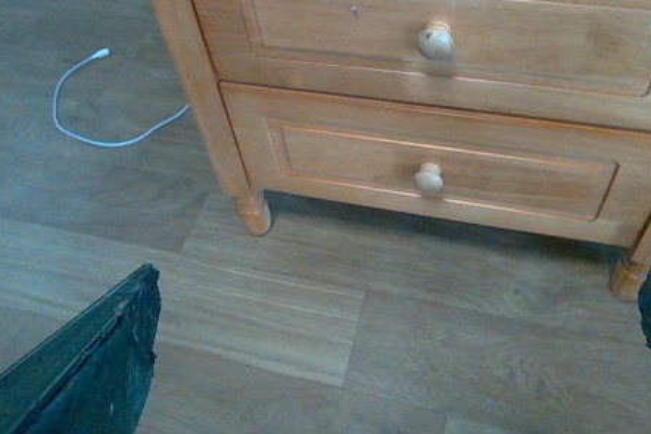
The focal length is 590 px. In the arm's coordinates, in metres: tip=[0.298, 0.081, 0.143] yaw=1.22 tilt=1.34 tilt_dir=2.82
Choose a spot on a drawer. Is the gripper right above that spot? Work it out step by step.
Drawer: pixel (507, 171)
Spot straight below the gripper: below the image
Offset right in the image ≈ 0.104 m
Offset up in the image ≈ 0.294 m
Image right, in the arm's axes = (cos(yaw), sin(yaw)) = (cos(1.22), sin(1.22)) = (0.344, 0.939)
Image up, in the arm's axes = (-sin(yaw), cos(yaw)) = (-0.939, 0.344)
Move = offset right * image right + offset up * image up = 0.104 * (0.344, 0.939) + 0.294 * (-0.939, 0.344) = (-0.240, 0.199) m
Goal = tip + move = (0.298, 0.081) + (-0.240, 0.199) = (0.058, 0.280) m
Distance to move = sqrt((-0.240)^2 + 0.199^2) = 0.312 m
Lined up (within 0.02 m)? 0.312 >= 0.02, so no
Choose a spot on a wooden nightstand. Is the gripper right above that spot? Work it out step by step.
Wooden nightstand: pixel (513, 9)
Spot straight below the gripper: below the image
Offset right in the image ≈ 0.091 m
Offset up in the image ≈ 0.284 m
Image right, in the arm's axes = (cos(yaw), sin(yaw)) = (cos(1.22), sin(1.22)) = (0.344, 0.939)
Image up, in the arm's axes = (-sin(yaw), cos(yaw)) = (-0.939, 0.344)
Move = offset right * image right + offset up * image up = 0.091 * (0.344, 0.939) + 0.284 * (-0.939, 0.344) = (-0.235, 0.183) m
Goal = tip + move = (0.298, 0.081) + (-0.235, 0.183) = (0.063, 0.264) m
Distance to move = sqrt((-0.235)^2 + 0.183^2) = 0.298 m
Lined up (within 0.02 m)? 0.298 >= 0.02, so no
